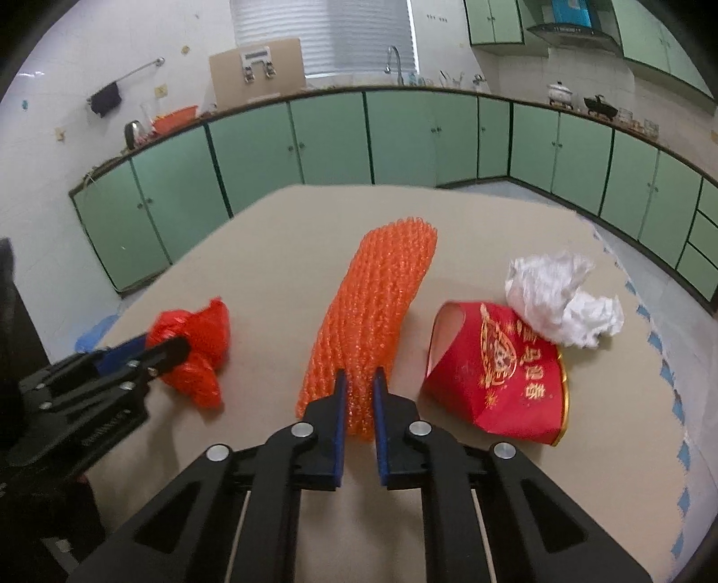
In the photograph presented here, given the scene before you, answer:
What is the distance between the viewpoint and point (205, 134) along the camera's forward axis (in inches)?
40.16

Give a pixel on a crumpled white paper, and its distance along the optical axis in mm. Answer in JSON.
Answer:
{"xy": [560, 300], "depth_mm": 112}

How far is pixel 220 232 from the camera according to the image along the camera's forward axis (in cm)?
37.3

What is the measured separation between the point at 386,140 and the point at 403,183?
1.072 ft

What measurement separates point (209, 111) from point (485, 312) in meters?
1.755

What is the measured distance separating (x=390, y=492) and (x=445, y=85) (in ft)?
8.879

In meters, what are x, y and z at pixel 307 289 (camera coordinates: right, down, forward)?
(-0.045, -0.014, 0.238)

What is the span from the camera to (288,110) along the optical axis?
3.722 ft

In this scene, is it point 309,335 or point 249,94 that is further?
point 249,94

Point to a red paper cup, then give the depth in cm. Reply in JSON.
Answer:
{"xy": [498, 372], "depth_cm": 12.7}

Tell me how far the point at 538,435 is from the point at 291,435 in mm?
110

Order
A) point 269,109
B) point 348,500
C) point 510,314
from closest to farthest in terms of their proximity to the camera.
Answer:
point 348,500
point 510,314
point 269,109

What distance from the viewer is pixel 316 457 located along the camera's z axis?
0.067 m

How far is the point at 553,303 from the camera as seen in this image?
0.380 feet

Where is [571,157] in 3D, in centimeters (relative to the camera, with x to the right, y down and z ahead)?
(155.4, -109.1, 134.7)

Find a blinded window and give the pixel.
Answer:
(354,35)

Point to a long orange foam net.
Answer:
[377,309]

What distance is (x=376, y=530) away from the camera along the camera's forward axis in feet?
0.322

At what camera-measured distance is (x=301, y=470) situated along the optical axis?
6.2 centimetres

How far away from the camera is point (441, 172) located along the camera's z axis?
1731mm
